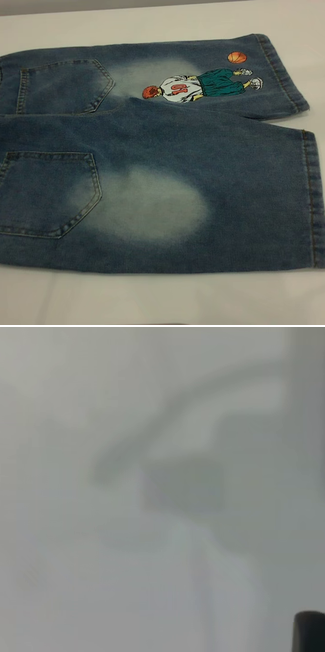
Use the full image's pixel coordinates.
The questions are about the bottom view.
What's the range from the camera to point <323, 632>?
=> Approximately 11.2 cm.
What's the range from the camera to point <263, 598>?
=> Approximately 20.4 cm.
What's the range from the camera to point <126, 644>?
=> Approximately 21.5 cm.
What's the range from the camera to point <236, 587>?
=> Approximately 20.4 cm.
What's the range from the camera to point <92, 569>?
=> Approximately 21.2 cm.
